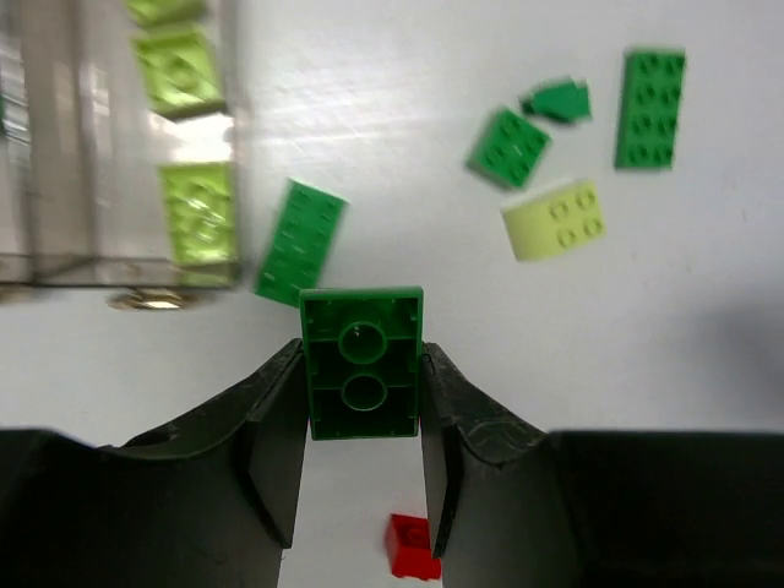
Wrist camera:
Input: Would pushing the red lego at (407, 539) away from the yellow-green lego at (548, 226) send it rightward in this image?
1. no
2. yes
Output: 1.
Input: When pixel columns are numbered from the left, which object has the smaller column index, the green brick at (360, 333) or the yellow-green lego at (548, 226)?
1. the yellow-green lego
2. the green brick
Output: 2.
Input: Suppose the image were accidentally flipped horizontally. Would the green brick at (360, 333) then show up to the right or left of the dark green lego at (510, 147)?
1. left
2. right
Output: 2.
